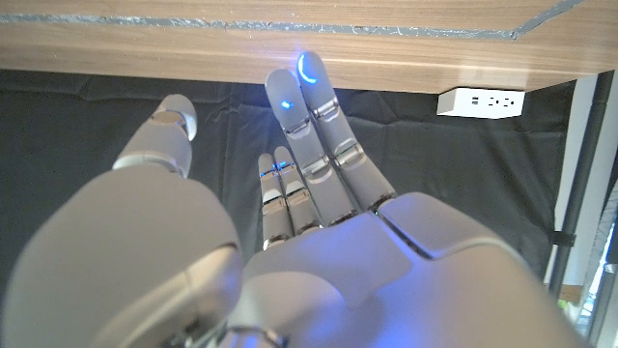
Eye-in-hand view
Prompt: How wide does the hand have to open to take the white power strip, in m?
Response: 0.057 m

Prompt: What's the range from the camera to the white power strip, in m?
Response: 0.448 m

